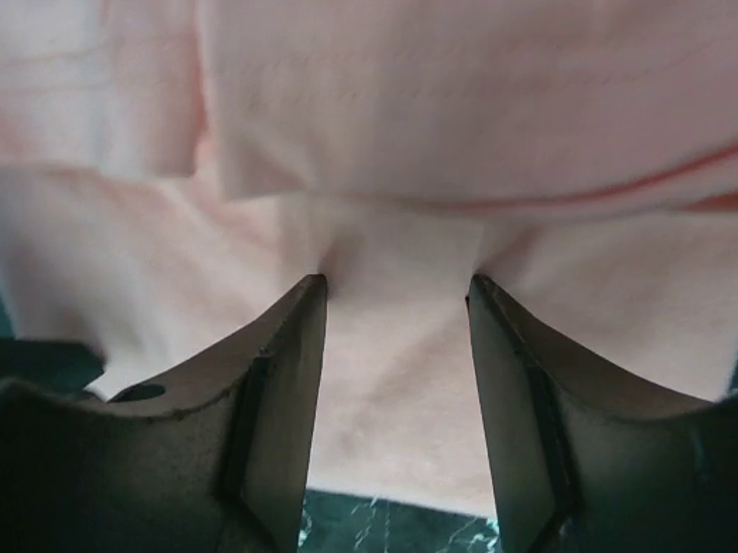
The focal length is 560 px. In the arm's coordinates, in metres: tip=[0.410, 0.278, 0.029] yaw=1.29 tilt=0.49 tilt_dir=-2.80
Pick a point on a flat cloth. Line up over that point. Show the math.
Flat cloth: pixel (397, 356)
Where the gripper would land: (397, 286)
Gap right in the image ≈ 0.000 m
Gap up in the image ≈ -0.023 m
Image right, in the arm's axes = (cos(yaw), sin(yaw)) = (cos(1.29), sin(1.29)) = (0.277, 0.961)
Image up, in the arm's axes = (-sin(yaw), cos(yaw)) = (-0.961, 0.277)
Move = gap right × image right + gap up × image up = 0.000 × (0.277, 0.961) + (-0.023) × (-0.961, 0.277) = (0.022, -0.006) m
New position = tip + move = (0.410, 0.278) + (0.022, -0.006) = (0.432, 0.272) m
Distance to move = √(0.022² + (-0.006)²) = 0.023 m
Lined up already (within 0.02 m)? 0.023 ≥ 0.02, so no
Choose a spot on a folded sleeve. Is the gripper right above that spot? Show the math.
Folded sleeve: pixel (511, 70)
Where the gripper would land: (397, 286)
Gap right in the image ≈ 0.027 m
Gap up in the image ≈ 0.062 m
Image right, in the arm's axes = (cos(yaw), sin(yaw)) = (cos(1.29), sin(1.29)) = (0.277, 0.961)
Image up, in the arm's axes = (-sin(yaw), cos(yaw)) = (-0.961, 0.277)
Move = gap right × image right + gap up × image up = 0.027 × (0.277, 0.961) + 0.062 × (-0.961, 0.277) = (-0.052, 0.043) m
New position = tip + move = (0.410, 0.278) + (-0.052, 0.043) = (0.358, 0.321) m
Distance to move = √((-0.052)² + 0.043²) = 0.067 m
Lined up (within 0.02 m)? 0.067 ≥ 0.02, so no
